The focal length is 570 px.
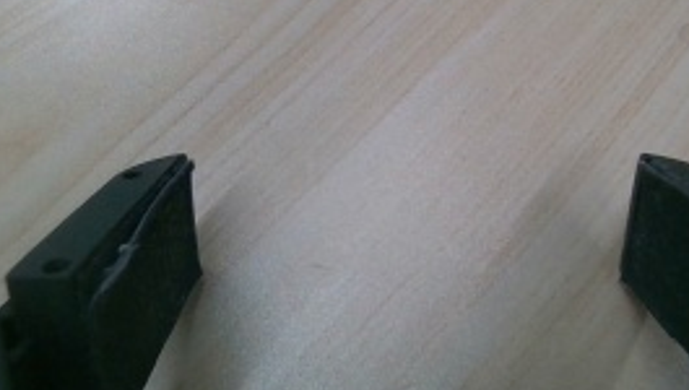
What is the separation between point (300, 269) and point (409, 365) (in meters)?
0.026

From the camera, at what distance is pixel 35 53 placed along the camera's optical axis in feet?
0.422

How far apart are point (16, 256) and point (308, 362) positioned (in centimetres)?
5.9

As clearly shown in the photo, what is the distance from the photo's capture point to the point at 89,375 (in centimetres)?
6.4

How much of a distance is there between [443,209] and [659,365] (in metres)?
0.046

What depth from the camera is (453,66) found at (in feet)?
0.411

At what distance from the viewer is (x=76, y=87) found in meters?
0.125

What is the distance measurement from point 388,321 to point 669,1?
10.4 centimetres

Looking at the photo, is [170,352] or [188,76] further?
[188,76]

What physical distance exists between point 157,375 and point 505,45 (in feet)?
0.326

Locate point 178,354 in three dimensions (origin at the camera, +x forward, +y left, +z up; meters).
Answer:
(0.101, 0.029, -0.028)

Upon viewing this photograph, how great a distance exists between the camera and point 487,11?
5.19 inches

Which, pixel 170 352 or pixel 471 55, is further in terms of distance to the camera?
pixel 471 55

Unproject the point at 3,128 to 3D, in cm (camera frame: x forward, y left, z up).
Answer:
(12.0, 7.3, 1.4)

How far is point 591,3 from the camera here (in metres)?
0.132

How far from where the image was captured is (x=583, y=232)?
0.109m

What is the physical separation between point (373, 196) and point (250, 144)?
1.10 inches

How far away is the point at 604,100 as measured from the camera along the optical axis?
0.398 ft

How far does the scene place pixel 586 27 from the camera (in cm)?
12.9

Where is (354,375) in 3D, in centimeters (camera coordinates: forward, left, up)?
(9.9, -0.2, -3.1)
